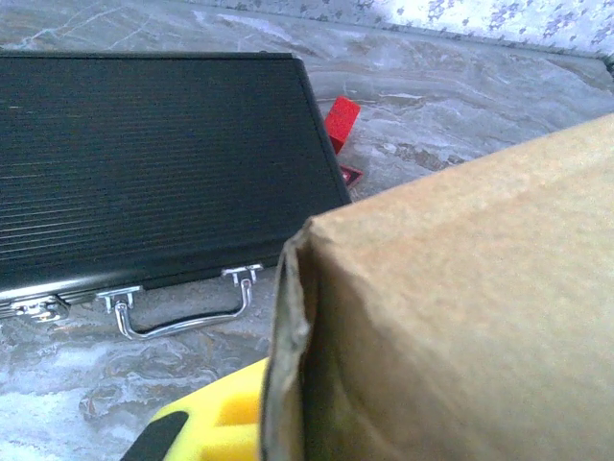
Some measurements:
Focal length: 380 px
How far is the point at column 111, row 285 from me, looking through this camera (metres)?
0.265 metres.

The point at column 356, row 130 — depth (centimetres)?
44.9 centimetres.

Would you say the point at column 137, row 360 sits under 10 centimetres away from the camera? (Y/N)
N.

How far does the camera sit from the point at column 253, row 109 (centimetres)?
33.8 centimetres.

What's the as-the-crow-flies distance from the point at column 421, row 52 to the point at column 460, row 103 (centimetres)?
9.6 centimetres.

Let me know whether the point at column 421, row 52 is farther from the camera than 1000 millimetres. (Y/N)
N.

